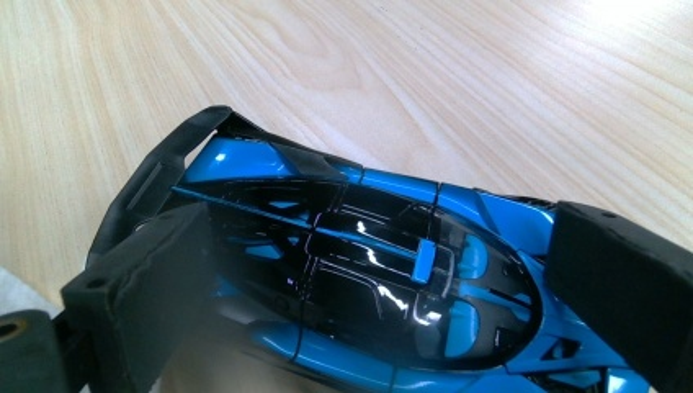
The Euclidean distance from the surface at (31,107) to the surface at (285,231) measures 17 cm.
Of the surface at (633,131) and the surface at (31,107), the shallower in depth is the surface at (633,131).
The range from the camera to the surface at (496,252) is 10 cm.
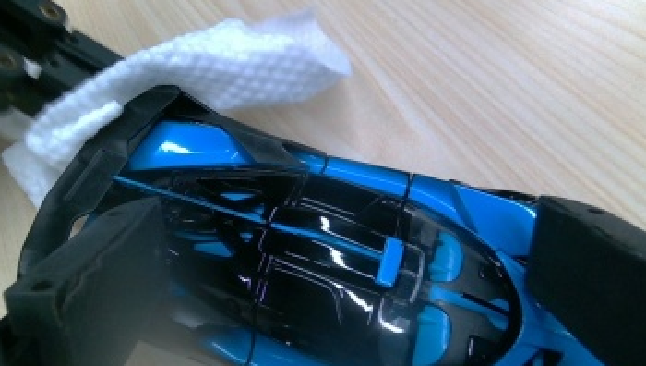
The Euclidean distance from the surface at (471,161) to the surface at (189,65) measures 10 cm.
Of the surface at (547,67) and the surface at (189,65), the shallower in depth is the surface at (189,65).
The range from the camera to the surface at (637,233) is 7 cm.
